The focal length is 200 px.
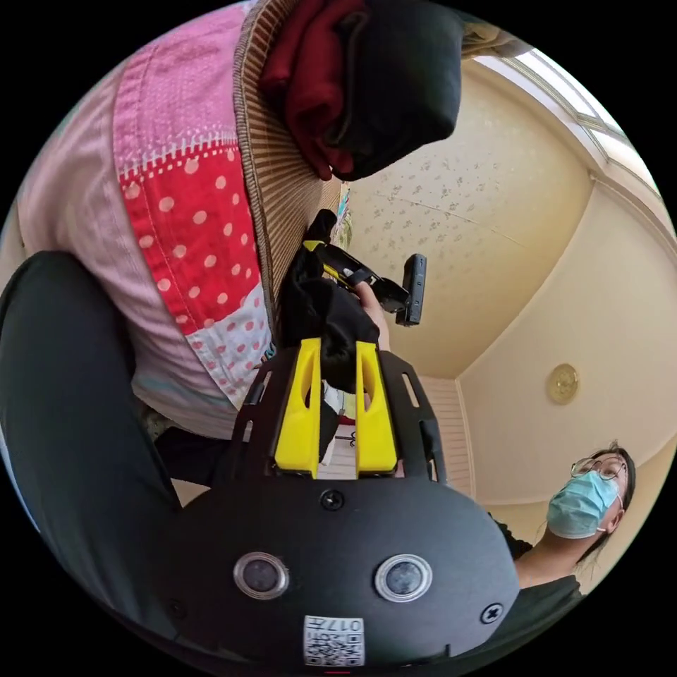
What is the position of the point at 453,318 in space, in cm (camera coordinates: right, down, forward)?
(170.0, -40.6, 274.5)

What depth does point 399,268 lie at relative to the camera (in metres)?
2.223

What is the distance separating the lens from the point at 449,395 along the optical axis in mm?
3842

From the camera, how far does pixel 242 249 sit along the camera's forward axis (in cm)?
15.0

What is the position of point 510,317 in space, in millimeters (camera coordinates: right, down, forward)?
(2775, -451, 2555)

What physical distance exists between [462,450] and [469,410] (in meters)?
0.841

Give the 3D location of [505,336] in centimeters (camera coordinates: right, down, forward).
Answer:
(284.2, -14.6, 277.8)

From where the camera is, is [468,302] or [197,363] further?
[468,302]

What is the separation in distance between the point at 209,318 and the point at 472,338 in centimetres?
372.0

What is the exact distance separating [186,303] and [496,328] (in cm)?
380.9

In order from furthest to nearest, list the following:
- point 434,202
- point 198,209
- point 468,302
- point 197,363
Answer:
1. point 468,302
2. point 434,202
3. point 197,363
4. point 198,209

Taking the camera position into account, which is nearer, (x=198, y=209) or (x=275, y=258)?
(x=198, y=209)

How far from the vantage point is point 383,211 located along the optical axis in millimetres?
1738

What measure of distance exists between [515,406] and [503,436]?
0.576 m

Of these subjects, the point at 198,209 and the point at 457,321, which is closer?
the point at 198,209

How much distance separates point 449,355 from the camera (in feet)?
11.177

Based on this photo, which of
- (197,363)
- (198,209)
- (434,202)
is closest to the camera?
(198,209)

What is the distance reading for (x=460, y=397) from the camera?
381.7 cm

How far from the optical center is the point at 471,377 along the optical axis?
3588 mm

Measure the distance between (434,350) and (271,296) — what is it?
356.4 cm

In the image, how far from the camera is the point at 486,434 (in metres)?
2.924

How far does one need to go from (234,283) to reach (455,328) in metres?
3.352

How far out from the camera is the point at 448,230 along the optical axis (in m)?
1.784
